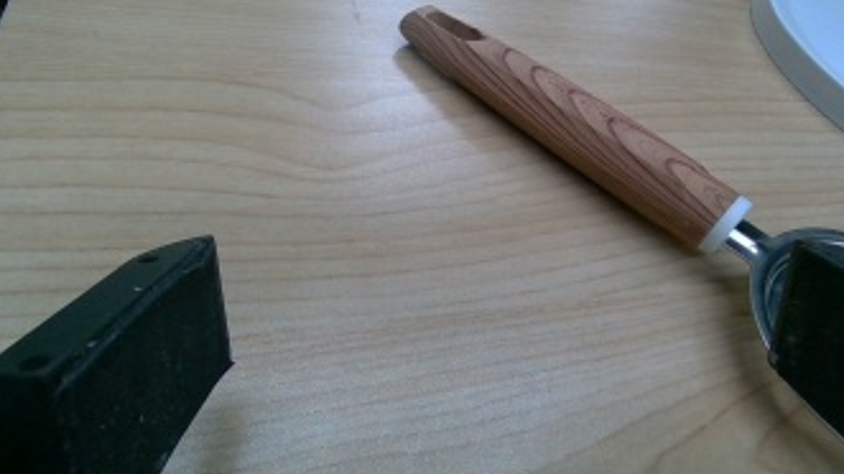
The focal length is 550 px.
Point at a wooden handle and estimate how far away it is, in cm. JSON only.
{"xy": [590, 133], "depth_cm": 15.6}
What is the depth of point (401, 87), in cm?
17.7
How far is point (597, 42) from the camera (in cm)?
22.0
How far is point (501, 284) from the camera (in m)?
0.137
